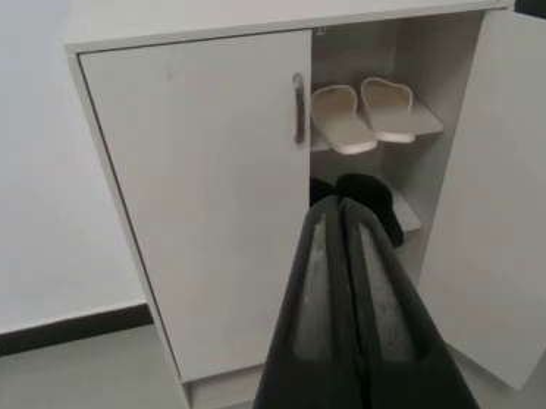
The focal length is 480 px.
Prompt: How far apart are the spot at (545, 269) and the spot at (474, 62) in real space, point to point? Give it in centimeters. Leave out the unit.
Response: 27.5

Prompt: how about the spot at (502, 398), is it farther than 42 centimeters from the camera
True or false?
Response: True

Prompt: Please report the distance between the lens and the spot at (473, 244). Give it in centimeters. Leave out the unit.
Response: 66.4

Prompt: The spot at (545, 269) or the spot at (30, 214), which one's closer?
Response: spot at (545, 269)

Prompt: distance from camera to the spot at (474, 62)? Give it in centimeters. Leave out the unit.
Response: 55.2

